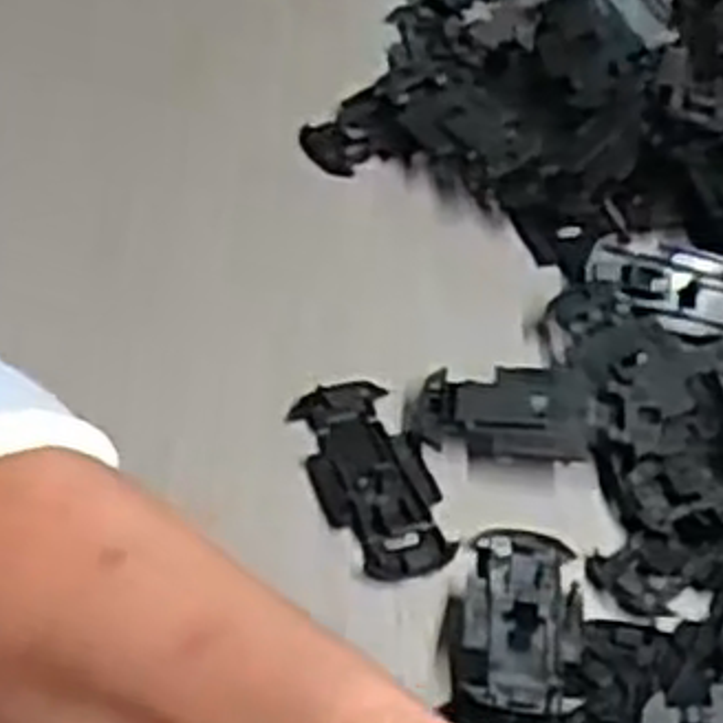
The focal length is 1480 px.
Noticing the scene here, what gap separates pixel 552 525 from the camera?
39.0 cm

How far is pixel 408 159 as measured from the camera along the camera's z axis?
1.581 feet

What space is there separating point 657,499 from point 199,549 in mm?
155

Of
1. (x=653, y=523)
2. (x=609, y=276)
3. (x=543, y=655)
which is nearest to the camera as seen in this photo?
(x=543, y=655)

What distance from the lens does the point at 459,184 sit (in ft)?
1.54

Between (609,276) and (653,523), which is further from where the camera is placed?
(609,276)

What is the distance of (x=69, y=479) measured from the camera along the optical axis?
0.979 ft

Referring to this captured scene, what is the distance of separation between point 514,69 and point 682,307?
0.358 feet

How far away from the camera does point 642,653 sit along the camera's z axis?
0.36m

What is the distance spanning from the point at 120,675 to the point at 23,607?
24mm

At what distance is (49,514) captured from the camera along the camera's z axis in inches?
11.42

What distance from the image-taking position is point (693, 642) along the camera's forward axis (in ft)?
1.22

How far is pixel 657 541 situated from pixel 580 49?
169mm

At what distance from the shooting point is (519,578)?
0.38m

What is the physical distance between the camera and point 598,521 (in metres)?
0.39

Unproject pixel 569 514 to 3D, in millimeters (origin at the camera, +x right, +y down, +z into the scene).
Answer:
(56, 41, 391)

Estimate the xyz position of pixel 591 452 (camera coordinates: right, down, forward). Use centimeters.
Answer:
(6.3, 2.5, 40.0)

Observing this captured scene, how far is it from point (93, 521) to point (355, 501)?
4.36 inches

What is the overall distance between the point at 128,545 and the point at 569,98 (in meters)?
0.24

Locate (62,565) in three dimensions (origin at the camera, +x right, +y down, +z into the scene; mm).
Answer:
(-58, 40, 284)

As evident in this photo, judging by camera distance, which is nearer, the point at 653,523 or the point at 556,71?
the point at 653,523

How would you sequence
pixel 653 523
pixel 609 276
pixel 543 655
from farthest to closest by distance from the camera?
pixel 609 276
pixel 653 523
pixel 543 655
